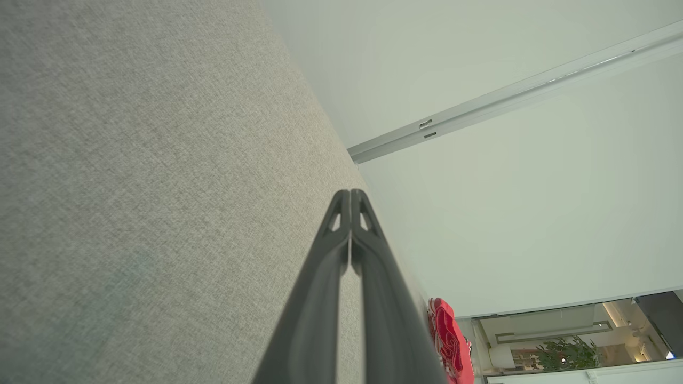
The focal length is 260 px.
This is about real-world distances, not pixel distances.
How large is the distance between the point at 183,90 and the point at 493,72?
2.197 ft

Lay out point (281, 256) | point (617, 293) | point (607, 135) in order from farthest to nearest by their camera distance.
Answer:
point (617, 293)
point (607, 135)
point (281, 256)

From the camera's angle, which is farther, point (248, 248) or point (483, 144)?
point (483, 144)

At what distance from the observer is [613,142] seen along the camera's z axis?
64.3 cm

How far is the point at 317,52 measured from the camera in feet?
2.130

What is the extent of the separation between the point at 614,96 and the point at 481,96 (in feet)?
0.981

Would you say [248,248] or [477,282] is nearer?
[248,248]

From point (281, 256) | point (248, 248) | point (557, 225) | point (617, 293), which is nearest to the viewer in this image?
point (248, 248)

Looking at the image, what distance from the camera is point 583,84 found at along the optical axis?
58.1 cm

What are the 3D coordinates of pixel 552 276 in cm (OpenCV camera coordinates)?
(79.2, 34.5, 94.8)

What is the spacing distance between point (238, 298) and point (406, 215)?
2.612ft

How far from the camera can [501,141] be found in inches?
27.86

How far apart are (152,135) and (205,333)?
0.399 feet

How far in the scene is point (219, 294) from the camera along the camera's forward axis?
163 millimetres

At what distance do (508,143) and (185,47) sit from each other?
77.3cm

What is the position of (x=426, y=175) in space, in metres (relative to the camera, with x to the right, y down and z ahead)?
(0.264, -0.028, 0.806)

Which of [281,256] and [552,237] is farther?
[552,237]

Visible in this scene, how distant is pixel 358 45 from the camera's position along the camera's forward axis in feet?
2.047

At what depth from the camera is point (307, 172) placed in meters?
0.289

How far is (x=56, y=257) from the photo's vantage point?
0.105 metres

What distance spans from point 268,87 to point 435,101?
0.524m

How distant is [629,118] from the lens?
0.597 m

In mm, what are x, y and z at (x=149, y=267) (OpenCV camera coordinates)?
(-101, 44, 134)
